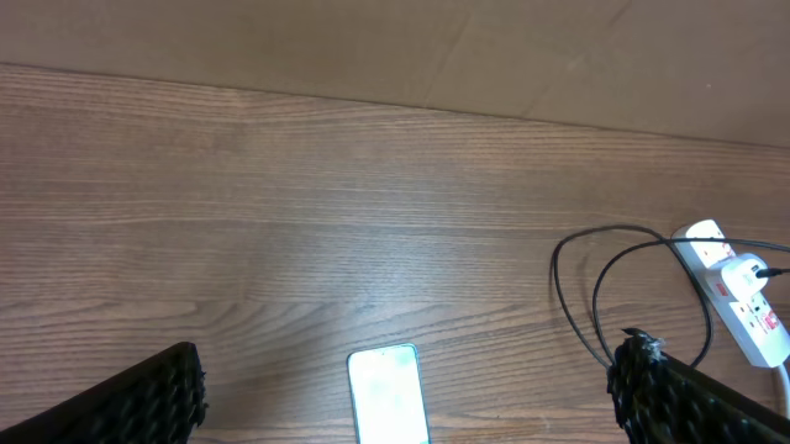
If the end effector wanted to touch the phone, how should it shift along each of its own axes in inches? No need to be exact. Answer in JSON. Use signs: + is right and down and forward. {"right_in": 0, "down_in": 12, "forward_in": 9}
